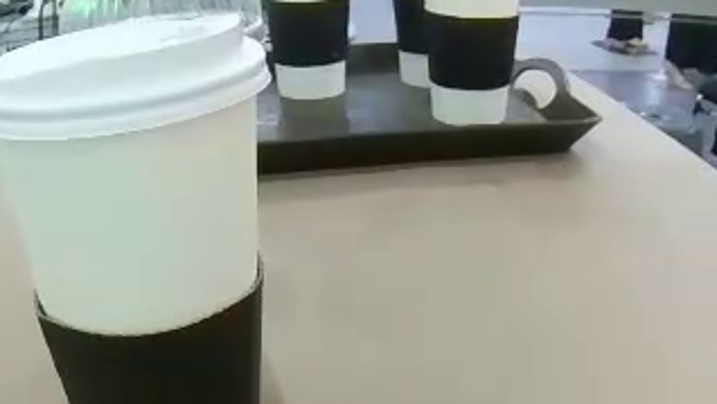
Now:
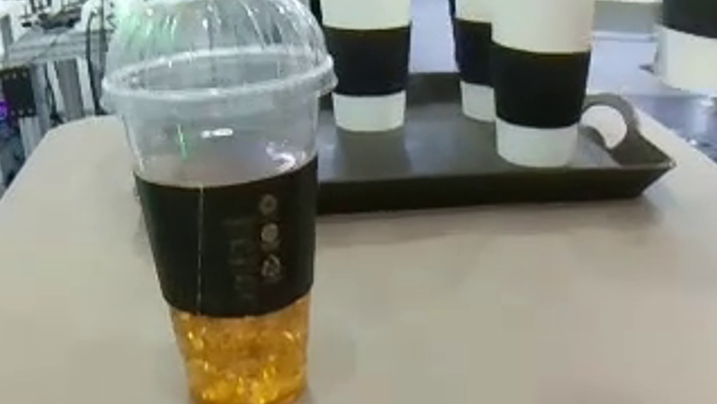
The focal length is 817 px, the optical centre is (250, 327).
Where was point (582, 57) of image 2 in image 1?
[511, 22]
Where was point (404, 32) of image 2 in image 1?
[343, 4]
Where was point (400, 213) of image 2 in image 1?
[338, 171]
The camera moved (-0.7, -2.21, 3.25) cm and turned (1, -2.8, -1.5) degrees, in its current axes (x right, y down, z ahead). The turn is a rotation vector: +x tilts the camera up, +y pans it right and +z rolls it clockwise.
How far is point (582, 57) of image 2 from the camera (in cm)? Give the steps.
Match in image 1: (511, 22)
Lens distortion: too large to triangulate
Depth by eye ≈ 54.3 cm
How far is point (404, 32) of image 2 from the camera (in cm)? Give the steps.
Match in image 1: (343, 4)
Lens distortion: too large to triangulate
Depth by eye ≈ 64.6 cm
